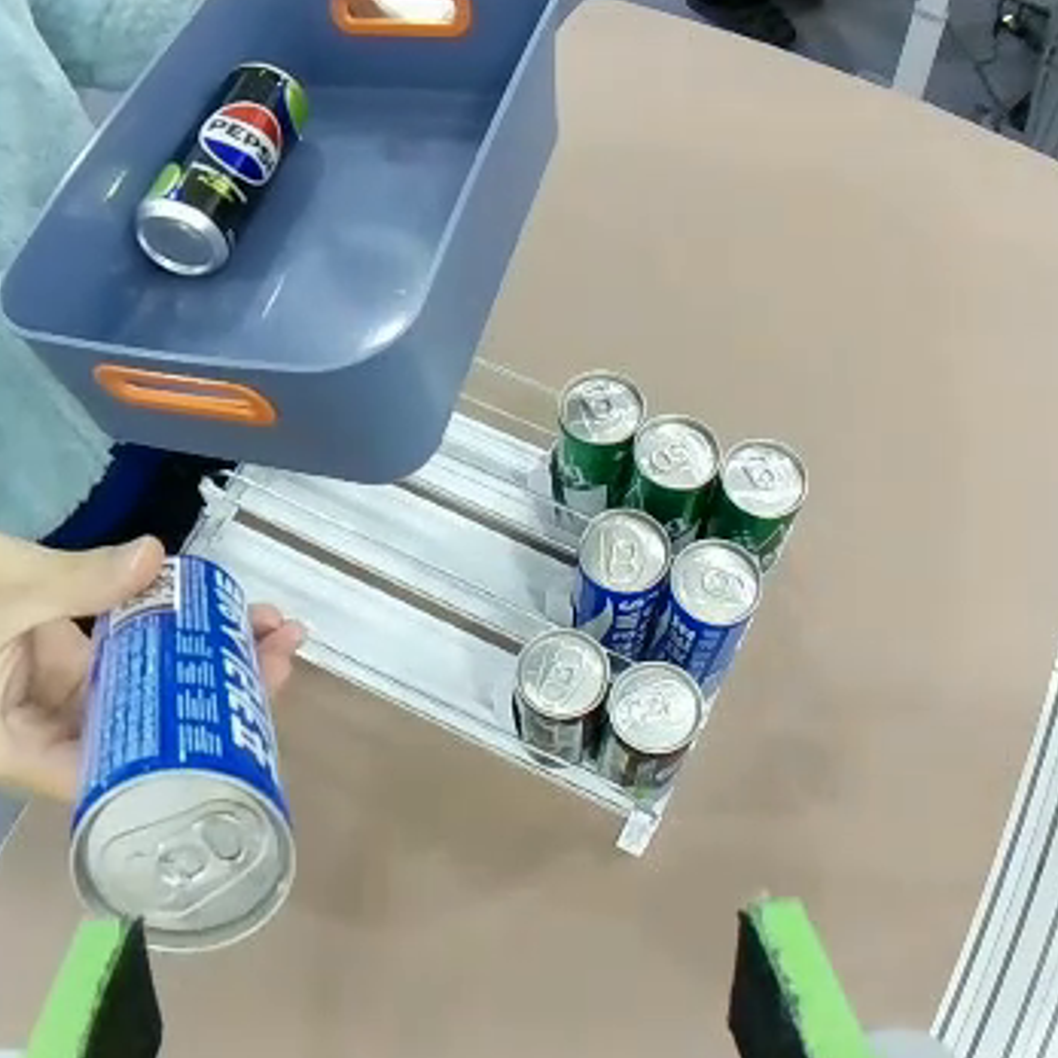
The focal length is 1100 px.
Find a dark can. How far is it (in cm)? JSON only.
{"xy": [657, 708], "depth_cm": 57.7}
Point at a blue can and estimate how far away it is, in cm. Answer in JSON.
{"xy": [718, 577], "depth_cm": 58.6}
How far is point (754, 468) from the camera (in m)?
0.611
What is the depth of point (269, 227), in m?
0.571
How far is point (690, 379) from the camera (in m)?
0.803
